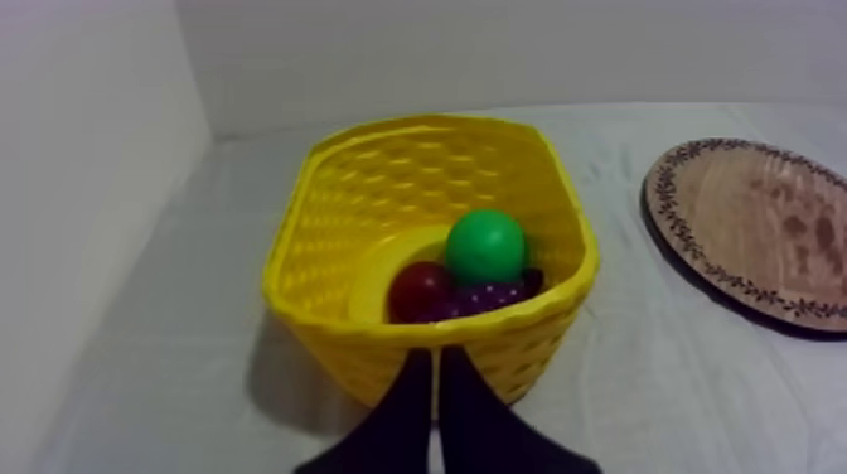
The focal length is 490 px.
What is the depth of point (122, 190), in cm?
46.2
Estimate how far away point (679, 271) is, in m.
0.360
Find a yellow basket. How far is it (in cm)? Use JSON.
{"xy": [403, 172], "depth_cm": 40.7}
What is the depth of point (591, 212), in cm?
43.8
